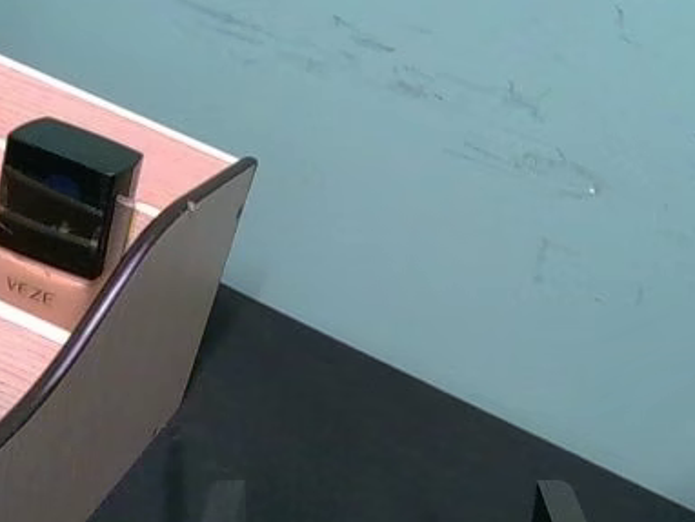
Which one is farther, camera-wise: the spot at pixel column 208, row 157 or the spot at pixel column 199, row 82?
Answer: spot at pixel column 199, row 82
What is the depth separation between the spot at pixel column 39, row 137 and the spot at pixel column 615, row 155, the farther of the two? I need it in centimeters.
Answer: 17.5
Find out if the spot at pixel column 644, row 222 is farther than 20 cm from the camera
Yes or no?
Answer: Yes
